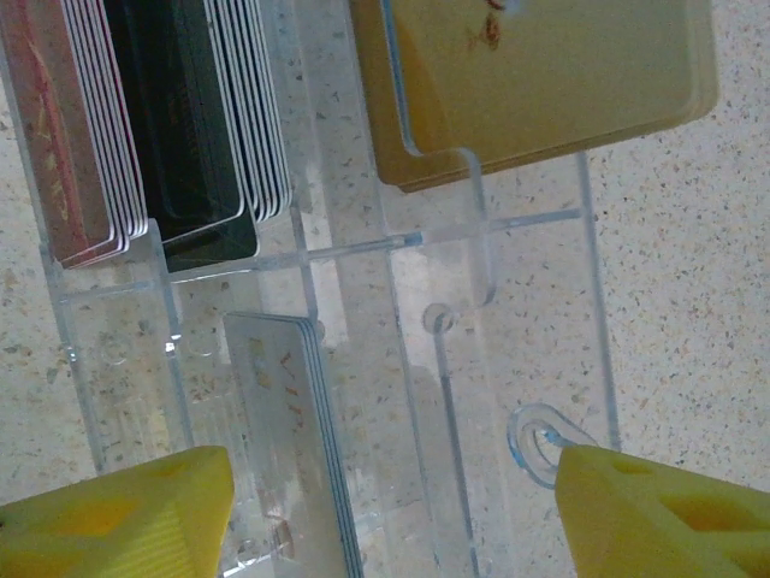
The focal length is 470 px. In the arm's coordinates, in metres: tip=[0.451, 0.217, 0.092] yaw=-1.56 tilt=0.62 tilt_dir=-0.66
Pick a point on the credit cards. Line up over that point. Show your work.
Credit cards: pixel (283, 422)
Going straight down, the gripper lands at: (304, 397)
Gap right in the picture ≈ -0.019 m
Gap up in the picture ≈ 0.008 m (measured parallel to the ground, though from here the point appears below the landing spot)
Picture right, in the arm's axes = (cos(yaw), sin(yaw)) = (cos(-1.56), sin(-1.56)) = (0.011, -1.000)
Picture up, in the arm's axes = (-sin(yaw), cos(yaw)) = (1.000, 0.011)
Move = gap right · picture right + gap up · picture up = -0.019 · (0.011, -1.000) + 0.008 · (1.000, 0.011) = (0.008, 0.019) m
Goal = tip + move = (0.451, 0.217) + (0.008, 0.019) = (0.459, 0.236) m
Distance to move = √(0.008² + 0.019²) = 0.021 m
Lined up before moving (within 0.02 m)? 0.021 ≥ 0.02, so no
